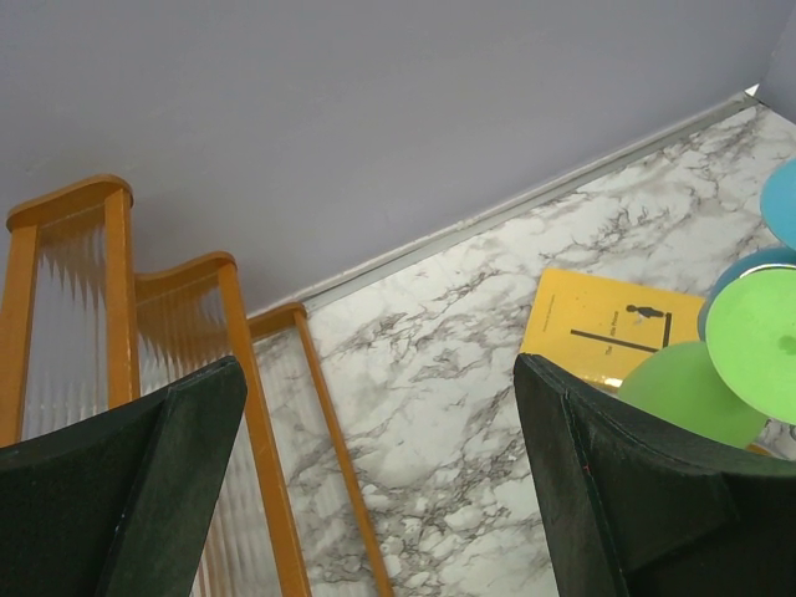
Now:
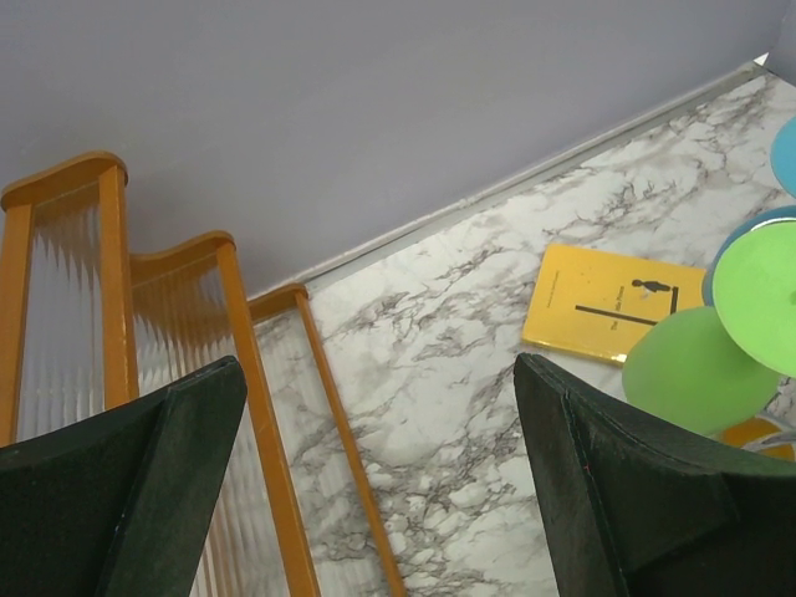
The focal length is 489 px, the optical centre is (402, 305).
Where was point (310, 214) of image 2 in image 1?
[310, 235]
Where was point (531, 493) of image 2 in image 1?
[526, 514]
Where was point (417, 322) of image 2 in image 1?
[414, 343]
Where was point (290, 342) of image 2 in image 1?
[288, 361]
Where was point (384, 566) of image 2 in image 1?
[380, 589]
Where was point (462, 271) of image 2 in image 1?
[459, 293]
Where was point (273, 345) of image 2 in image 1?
[270, 363]
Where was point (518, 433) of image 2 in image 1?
[513, 456]
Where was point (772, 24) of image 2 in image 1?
[762, 58]
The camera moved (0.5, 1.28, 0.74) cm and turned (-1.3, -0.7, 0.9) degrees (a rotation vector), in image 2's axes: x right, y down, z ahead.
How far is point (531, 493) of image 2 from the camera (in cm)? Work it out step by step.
Match in image 1: (526, 514)
Lens distortion: small
Corrected for the turn = (526, 514) rotated by (1.3, 0.7, -0.9) degrees = (534, 500)
Disparity in y = 500 - 493 = 7 px, too small to triangulate
Depth ~ 50.1 cm
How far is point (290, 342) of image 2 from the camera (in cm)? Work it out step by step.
Match in image 1: (288, 361)
Lens distortion: small
Corrected for the turn = (288, 361) rotated by (1.3, 0.7, -0.9) degrees = (295, 351)
Disparity in y = 351 - 342 = 9 px, too small to triangulate
Depth ~ 65.0 cm
